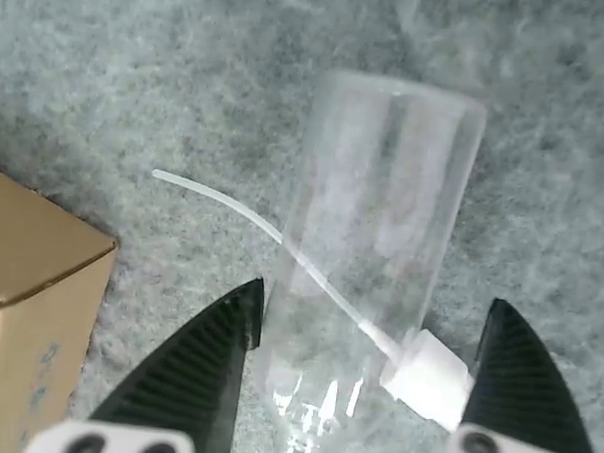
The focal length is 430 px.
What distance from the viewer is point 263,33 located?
14.5 cm

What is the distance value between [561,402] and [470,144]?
0.259 feet

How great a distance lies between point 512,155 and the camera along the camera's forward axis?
13.3 centimetres

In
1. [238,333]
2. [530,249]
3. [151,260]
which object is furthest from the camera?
[151,260]

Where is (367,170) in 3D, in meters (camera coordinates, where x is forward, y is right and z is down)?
(0.142, 0.022, -0.019)

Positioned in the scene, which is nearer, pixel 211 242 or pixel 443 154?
pixel 443 154

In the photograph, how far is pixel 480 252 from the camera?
143 mm

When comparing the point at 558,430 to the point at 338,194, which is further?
the point at 338,194

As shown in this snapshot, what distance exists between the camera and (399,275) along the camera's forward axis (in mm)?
148

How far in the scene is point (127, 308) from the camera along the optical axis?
19.1 cm

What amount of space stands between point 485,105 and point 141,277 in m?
0.146

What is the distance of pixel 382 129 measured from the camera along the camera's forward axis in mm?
138

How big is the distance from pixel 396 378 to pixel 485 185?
0.071m

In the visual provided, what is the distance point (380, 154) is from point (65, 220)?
125 millimetres

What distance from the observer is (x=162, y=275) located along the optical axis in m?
0.181

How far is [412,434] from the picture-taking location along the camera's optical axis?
168 millimetres

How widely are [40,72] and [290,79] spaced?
10.3 centimetres

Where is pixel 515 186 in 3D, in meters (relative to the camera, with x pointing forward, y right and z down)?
(0.135, 0.067, -0.013)

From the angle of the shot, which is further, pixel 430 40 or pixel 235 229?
pixel 235 229

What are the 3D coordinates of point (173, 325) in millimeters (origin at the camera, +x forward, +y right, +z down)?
(186, -54, 42)

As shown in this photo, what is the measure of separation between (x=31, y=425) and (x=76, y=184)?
9.7cm

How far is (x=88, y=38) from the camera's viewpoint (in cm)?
16.4

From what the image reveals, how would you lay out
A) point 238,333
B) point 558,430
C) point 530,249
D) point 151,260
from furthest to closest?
point 151,260, point 530,249, point 238,333, point 558,430
